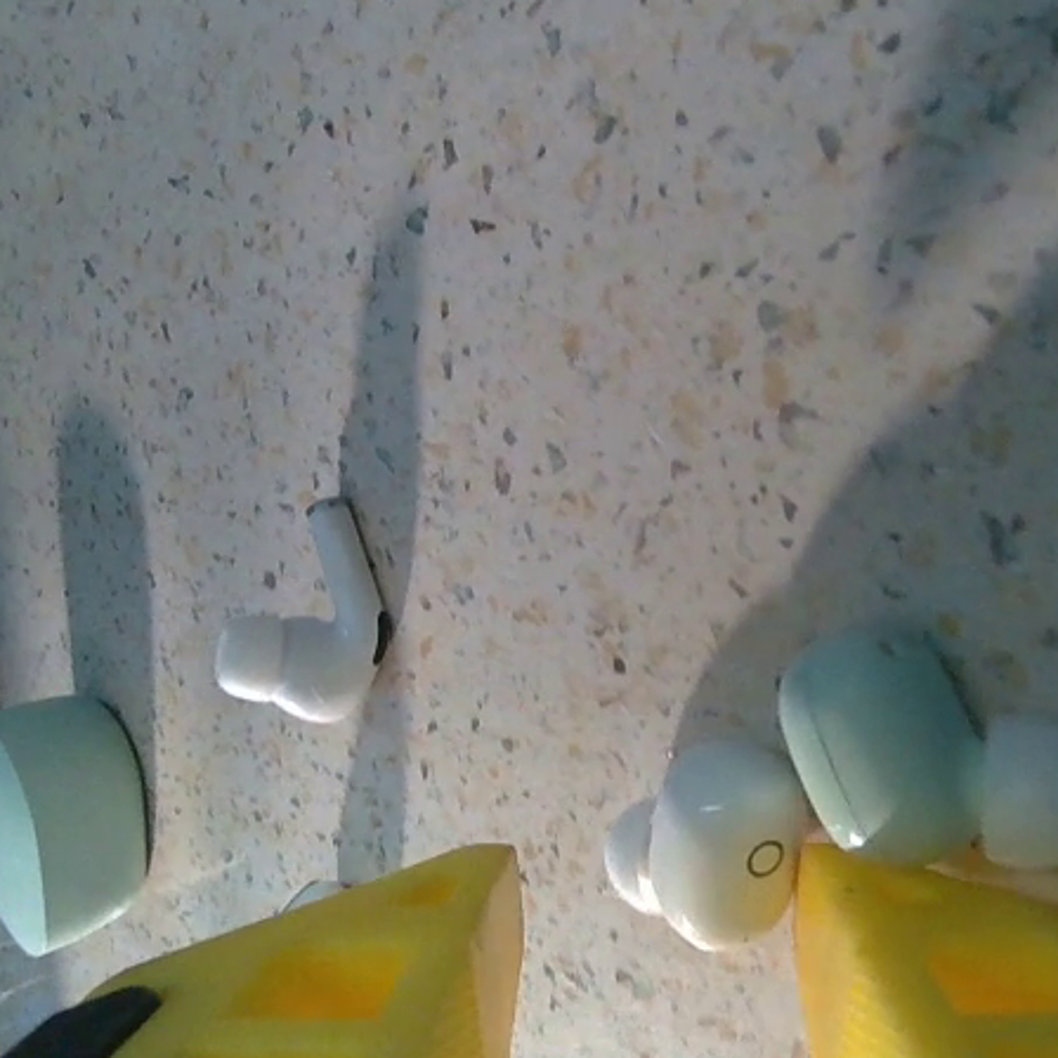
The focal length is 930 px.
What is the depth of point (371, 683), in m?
0.138
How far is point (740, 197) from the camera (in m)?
0.088
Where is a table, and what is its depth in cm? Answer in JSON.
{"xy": [827, 258], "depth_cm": 8.4}
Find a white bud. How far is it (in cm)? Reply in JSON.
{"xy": [709, 853], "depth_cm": 9.1}
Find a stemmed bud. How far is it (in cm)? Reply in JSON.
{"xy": [310, 645], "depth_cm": 13.1}
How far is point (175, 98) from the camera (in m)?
0.145
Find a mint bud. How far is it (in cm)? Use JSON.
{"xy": [874, 738], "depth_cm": 8.0}
